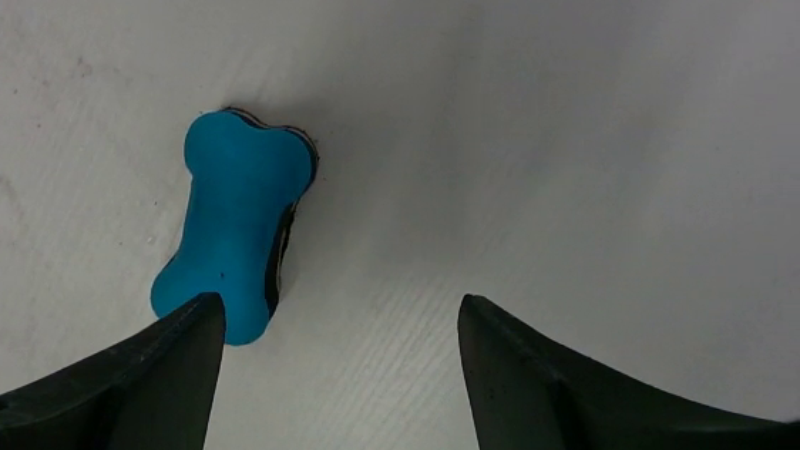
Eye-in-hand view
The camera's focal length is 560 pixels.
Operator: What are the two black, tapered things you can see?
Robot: your gripper's fingers
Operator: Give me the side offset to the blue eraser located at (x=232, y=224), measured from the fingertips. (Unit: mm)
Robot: left 30mm
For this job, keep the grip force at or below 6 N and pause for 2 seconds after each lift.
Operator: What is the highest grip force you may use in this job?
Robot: The highest grip force allowed is 6 N.
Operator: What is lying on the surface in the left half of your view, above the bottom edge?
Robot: a blue bone-shaped object
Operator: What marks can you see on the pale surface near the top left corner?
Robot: small dark specks and smudges
